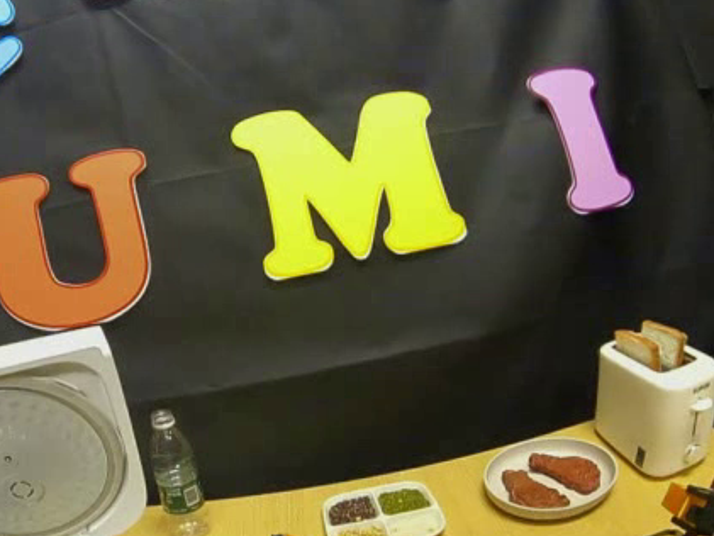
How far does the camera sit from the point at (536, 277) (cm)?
89.4
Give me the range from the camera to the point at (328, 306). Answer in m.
0.821
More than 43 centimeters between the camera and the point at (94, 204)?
yes
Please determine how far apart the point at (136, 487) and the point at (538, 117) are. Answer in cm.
85.6
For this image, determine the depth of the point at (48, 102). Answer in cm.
74.2
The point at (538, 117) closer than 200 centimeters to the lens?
yes
